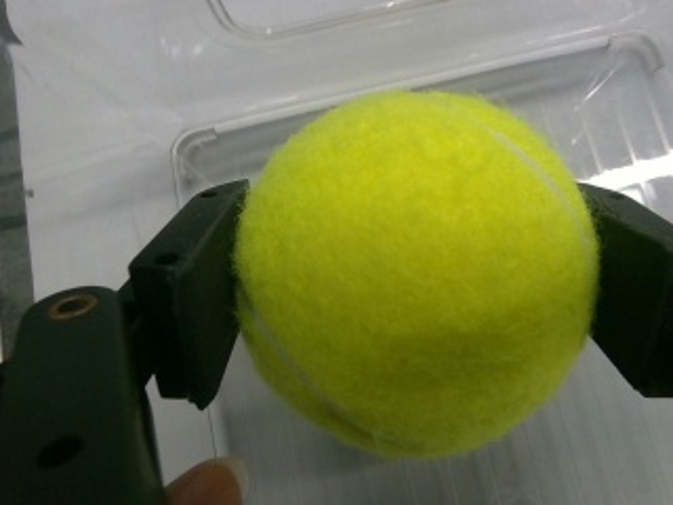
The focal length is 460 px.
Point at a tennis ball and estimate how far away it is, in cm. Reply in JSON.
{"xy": [415, 253], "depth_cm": 7.4}
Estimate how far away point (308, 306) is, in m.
0.080
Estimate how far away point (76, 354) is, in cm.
6.3
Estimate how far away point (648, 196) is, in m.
0.130
